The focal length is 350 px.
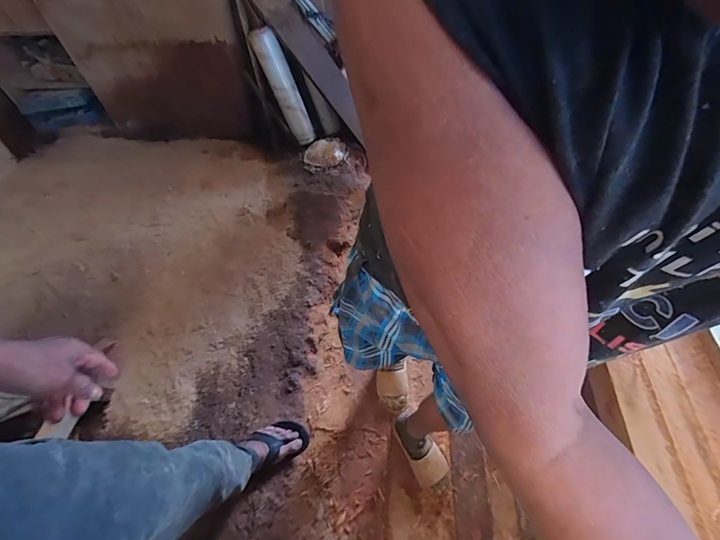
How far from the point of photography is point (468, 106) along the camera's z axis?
0.13 m

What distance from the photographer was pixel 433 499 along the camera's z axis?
3.447 feet

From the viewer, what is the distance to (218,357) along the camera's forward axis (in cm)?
121.0

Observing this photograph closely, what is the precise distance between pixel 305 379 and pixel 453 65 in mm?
1172

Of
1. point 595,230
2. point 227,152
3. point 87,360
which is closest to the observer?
point 595,230

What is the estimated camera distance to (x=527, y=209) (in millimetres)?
143

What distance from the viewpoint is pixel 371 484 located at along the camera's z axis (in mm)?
1063

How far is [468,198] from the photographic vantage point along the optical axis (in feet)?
0.48

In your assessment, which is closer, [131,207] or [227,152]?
[131,207]

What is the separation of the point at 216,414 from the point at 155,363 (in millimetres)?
281

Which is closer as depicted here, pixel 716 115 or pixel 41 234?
pixel 716 115

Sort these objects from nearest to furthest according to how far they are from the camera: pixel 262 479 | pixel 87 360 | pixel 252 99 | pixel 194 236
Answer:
1. pixel 87 360
2. pixel 262 479
3. pixel 194 236
4. pixel 252 99

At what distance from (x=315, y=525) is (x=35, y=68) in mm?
2348

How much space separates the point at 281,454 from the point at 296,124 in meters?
1.51

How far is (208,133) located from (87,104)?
0.55m

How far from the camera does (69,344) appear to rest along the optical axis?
432mm

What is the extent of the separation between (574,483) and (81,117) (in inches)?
92.08

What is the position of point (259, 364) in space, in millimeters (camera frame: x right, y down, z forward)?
(-344, 324, 1196)

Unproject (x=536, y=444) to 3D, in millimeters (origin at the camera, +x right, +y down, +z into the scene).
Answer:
(93, 92, 184)

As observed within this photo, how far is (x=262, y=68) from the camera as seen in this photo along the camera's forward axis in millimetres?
1596

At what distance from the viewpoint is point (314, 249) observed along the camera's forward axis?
141.6cm

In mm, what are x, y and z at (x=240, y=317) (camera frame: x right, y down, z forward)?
(-442, 176, 1295)

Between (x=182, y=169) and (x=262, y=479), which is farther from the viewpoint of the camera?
(x=182, y=169)
